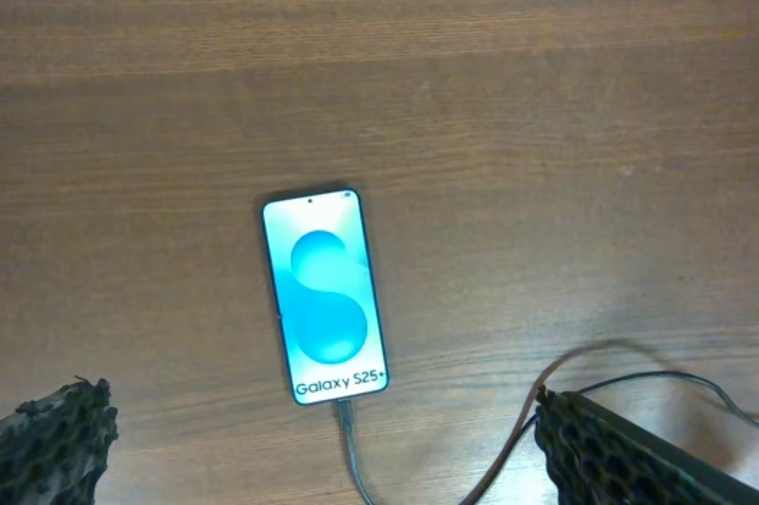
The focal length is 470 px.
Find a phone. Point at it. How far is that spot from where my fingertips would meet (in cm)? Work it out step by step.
Where the fingertips would meet: at (330, 412), depth ≈ 9.5 cm
Phone: at (313, 223), depth ≈ 35.2 cm
Forward = object depth - fingertip depth = 35.2 - 9.5 = 25.7 cm
Right of the fingertips ≈ -1.5 cm
Down from the fingertips ≈ -5.1 cm
Straight-line distance = √(forward² + right² + down²) = √(25.7² + (-1.5)² + (-5.1)²) = 26.2 cm
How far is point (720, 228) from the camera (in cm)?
39.5
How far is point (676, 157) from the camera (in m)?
0.390
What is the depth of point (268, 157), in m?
0.358
